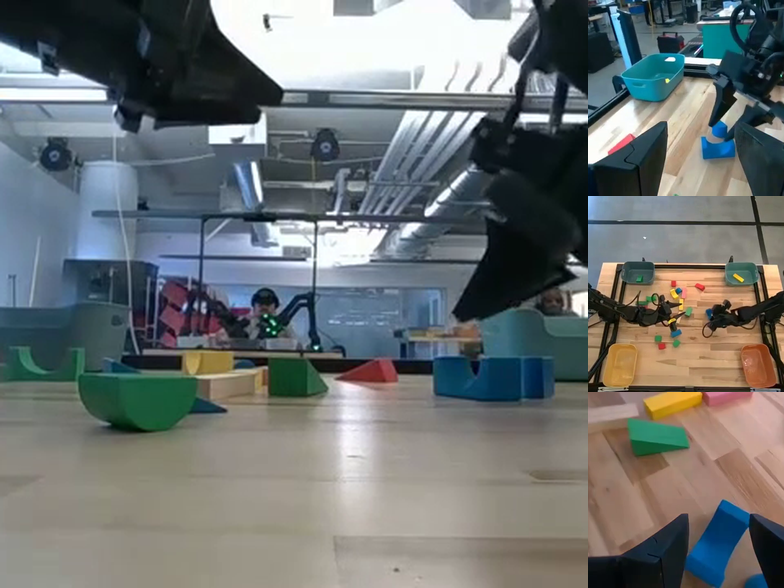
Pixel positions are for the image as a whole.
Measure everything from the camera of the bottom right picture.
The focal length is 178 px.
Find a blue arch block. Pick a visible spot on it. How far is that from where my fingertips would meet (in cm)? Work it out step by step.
Where the fingertips would meet: at (722, 520), depth ~ 10.9 cm
Blue arch block: at (717, 540), depth ~ 14.9 cm
Forward = object depth - fingertip depth = 14.9 - 10.9 = 4.0 cm
Right of the fingertips ~ 0.0 cm
Down from the fingertips ~ 2.3 cm
Straight-line distance = sqrt(forward**2 + right**2 + down**2) = sqrt(4.0**2 + 0.0**2 + 2.3**2) = 4.6 cm
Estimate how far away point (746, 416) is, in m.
0.239
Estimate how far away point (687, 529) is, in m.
0.095
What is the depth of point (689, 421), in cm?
22.5
